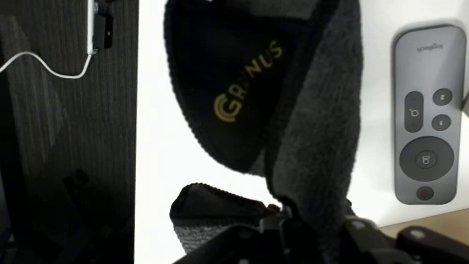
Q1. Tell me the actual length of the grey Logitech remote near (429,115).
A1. 14.3 centimetres

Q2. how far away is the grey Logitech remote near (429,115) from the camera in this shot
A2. 27.8 centimetres

